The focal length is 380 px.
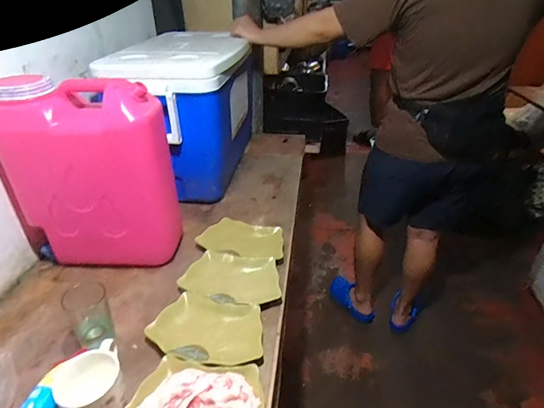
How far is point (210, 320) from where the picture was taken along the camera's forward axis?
30.03 inches

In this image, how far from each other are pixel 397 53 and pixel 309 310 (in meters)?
1.115

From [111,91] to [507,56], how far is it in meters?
0.960

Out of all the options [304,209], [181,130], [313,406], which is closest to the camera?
[181,130]

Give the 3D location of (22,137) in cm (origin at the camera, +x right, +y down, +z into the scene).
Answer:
(-47.2, -12.6, 71.4)

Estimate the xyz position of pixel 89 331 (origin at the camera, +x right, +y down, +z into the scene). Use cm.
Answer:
(-34.1, 23.8, 70.7)

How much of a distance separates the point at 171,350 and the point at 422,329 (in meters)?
1.383

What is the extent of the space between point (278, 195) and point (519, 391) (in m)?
1.307

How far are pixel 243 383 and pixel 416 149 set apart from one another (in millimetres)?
832

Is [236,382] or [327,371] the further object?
[327,371]

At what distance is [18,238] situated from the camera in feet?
2.887

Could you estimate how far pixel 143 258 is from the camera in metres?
0.894

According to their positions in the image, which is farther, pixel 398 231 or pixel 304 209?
pixel 304 209

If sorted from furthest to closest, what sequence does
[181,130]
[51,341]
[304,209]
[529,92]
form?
[304,209] > [529,92] > [181,130] > [51,341]

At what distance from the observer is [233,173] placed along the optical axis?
1.308 m

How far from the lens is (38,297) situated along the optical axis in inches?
32.83

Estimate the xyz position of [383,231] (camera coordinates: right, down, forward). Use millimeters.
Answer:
(427, 105, 1451)

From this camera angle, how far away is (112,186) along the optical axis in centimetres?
76.6

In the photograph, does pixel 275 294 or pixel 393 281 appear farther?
pixel 393 281

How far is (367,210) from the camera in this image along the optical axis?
1434mm

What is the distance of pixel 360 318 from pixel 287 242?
898mm

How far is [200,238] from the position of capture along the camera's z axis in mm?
961

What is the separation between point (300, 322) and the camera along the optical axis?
1.662 meters
